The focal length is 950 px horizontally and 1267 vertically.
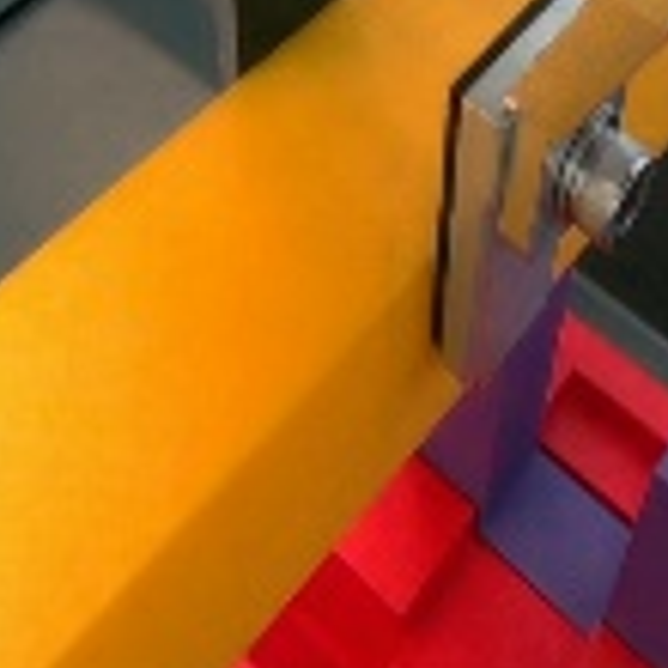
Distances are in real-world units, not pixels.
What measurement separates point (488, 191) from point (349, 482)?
0.039 m

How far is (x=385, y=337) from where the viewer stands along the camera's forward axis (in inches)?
4.83

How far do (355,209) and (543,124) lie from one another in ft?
0.103

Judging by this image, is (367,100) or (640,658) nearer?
(367,100)

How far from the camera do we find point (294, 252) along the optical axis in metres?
0.124

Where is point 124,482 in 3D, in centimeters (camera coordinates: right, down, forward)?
(-2.4, 1.3, 10.7)

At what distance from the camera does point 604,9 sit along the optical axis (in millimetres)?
108

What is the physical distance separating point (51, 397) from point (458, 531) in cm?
17.1

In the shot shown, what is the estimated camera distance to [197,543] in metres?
0.109

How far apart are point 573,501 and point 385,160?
16.9 cm

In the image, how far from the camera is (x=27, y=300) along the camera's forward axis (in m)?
0.119

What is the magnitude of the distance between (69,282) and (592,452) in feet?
0.671

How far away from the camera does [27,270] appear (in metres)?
0.122

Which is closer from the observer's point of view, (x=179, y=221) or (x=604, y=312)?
(x=179, y=221)

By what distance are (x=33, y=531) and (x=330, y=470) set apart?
4.0cm

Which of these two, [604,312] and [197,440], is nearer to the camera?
[197,440]

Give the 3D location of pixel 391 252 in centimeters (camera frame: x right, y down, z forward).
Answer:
(0.7, -0.8, 12.4)

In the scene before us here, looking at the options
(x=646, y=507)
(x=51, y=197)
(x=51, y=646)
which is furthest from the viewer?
(x=51, y=197)

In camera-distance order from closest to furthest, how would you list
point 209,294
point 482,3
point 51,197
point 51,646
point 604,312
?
point 51,646 → point 209,294 → point 482,3 → point 604,312 → point 51,197

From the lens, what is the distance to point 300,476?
0.396 ft

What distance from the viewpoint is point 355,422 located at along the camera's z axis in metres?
0.126

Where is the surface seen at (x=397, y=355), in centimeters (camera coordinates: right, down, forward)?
(0.9, 0.2, 12.8)

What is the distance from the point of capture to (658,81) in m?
0.162
